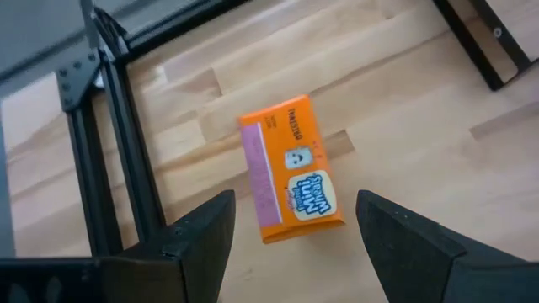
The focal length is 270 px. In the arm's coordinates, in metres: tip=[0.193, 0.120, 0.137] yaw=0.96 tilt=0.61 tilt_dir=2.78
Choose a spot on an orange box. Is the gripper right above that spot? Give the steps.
Orange box: pixel (290, 181)
Going straight down, the gripper lands at: (302, 205)
Error right in the picture ≈ -0.005 m
Error up in the picture ≈ 0.012 m
Picture right, in the arm's axes = (cos(yaw), sin(yaw)) = (cos(0.96), sin(0.96)) = (0.574, 0.819)
Picture up, in the arm's axes = (-sin(yaw), cos(yaw)) = (-0.819, 0.574)
Move = error right · picture right + error up · picture up = -0.005 · (0.574, 0.819) + 0.012 · (-0.819, 0.574) = (-0.013, 0.003) m
New position = tip + move = (0.193, 0.120) + (-0.013, 0.003) = (0.180, 0.123) m
Length of the move = √((-0.013)² + 0.003²) = 0.013 m
Lined up (within 0.02 m)? 0.013 < 0.02, so yes
